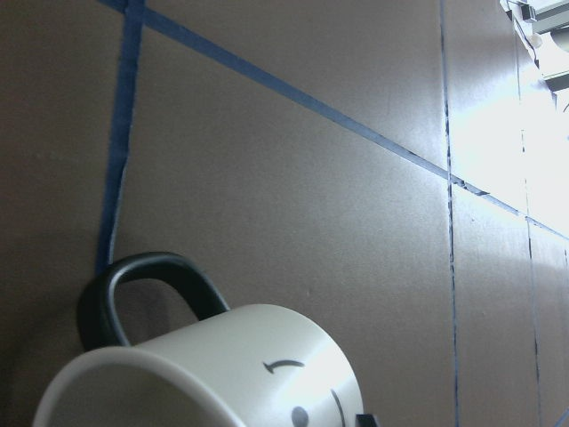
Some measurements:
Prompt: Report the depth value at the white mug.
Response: 12.1 centimeters

